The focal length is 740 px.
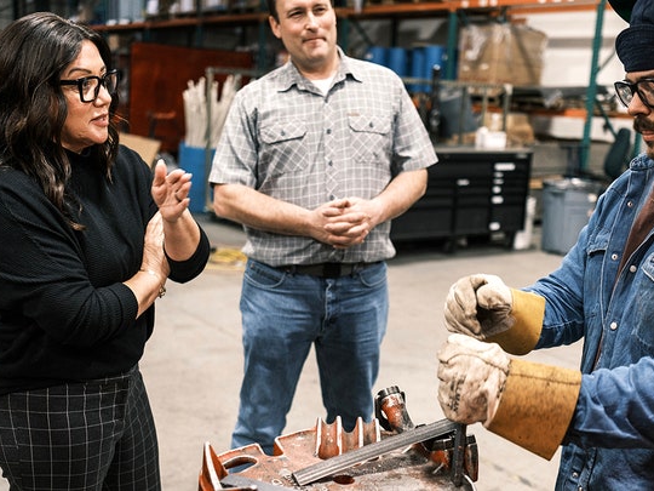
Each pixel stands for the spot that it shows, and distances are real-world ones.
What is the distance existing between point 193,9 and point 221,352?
7740mm

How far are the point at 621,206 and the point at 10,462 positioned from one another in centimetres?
134

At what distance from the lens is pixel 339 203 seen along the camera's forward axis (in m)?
2.12

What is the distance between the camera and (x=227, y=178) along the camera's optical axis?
2.25m

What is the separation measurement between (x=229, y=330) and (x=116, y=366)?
2.92m

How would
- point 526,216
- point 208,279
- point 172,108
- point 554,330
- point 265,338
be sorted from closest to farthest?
point 554,330 < point 265,338 < point 208,279 < point 526,216 < point 172,108

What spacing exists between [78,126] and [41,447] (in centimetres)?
68

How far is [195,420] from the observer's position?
3.36 metres

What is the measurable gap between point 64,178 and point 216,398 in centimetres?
220

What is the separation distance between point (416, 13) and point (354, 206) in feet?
23.8

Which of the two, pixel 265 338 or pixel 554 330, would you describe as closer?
pixel 554 330

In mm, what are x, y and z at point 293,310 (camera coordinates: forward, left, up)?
(2226, 99, -196)

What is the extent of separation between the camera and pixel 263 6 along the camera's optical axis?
376 inches

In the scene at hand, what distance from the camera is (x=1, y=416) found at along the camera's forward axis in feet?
5.13

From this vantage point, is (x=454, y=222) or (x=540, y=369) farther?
(x=454, y=222)

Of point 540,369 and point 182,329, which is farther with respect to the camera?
point 182,329

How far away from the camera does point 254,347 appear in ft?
7.40

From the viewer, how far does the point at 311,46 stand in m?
2.21

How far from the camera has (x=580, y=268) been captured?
4.91 feet

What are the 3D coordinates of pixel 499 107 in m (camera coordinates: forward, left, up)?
(7.60, -1.78, 1.43)

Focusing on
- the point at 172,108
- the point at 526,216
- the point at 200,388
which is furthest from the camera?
the point at 172,108

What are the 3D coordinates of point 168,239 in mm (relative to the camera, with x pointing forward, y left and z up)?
(1679, 353, 14)

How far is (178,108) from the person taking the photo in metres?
9.48
